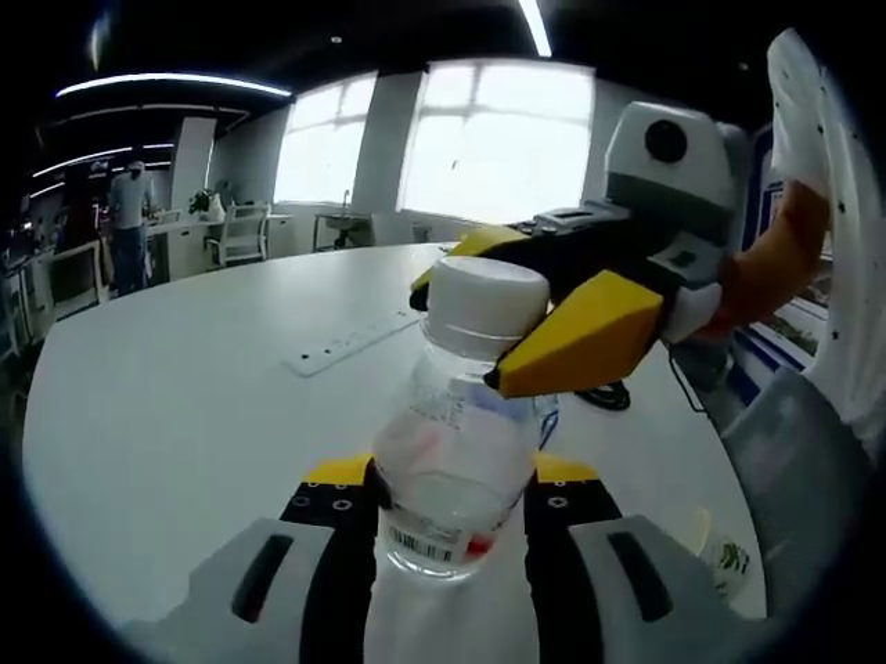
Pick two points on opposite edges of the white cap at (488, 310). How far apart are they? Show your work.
Actual size ≈ 2.9 cm
Opposite edges: (427, 298), (537, 320)
Size in pixels = sqrt((537 - 427)^2 + (320 - 298)^2) = 112 px
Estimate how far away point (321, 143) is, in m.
2.983
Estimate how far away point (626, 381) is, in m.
0.428
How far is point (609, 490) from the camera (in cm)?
21.3
